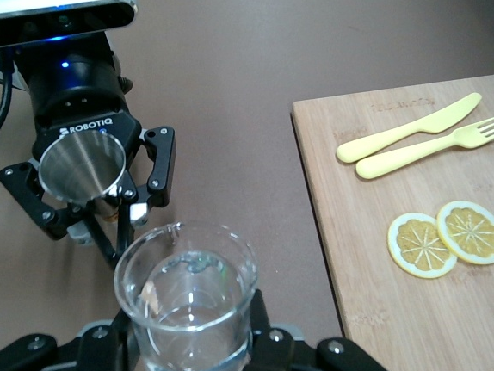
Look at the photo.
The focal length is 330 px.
**Question:** Jaw opening for the shiny steel cone cup located at (82, 167)? Answer in centimetres.
**Answer:** Approximately 4.8 centimeters

**Question:** At what distance from the camera does the shiny steel cone cup located at (82, 167) appear? Answer in centimetres.
**Answer:** Approximately 20.8 centimeters

